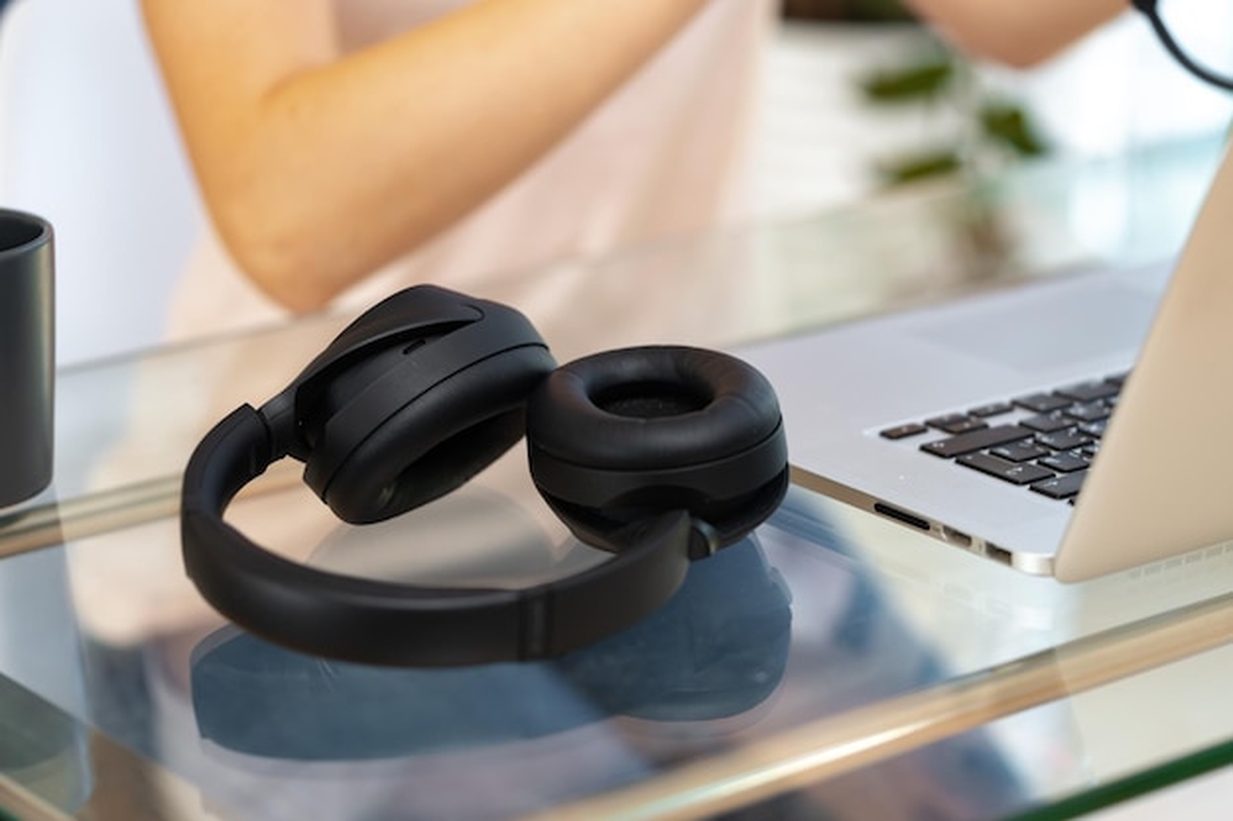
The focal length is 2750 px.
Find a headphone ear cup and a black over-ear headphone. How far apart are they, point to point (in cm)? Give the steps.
Headphone ear cup: pixel (658, 442), depth: about 89.2 cm
Black over-ear headphone: pixel (454, 422), depth: about 93.2 cm
Difference across the image: about 6.9 cm
Depth difference = 93.2 - 89.2 = 4.0 cm
Straight-line distance = sqrt(difference across the image^2 + depth difference^2) = sqrt(6.9^2 + 4.0^2) = 8.0 cm
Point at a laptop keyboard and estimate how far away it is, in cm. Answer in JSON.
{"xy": [1025, 436], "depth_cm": 103.5}
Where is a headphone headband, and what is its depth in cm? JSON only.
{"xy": [390, 603], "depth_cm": 83.7}
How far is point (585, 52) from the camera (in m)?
1.262
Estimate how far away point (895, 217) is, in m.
1.500
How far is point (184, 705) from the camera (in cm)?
87.3
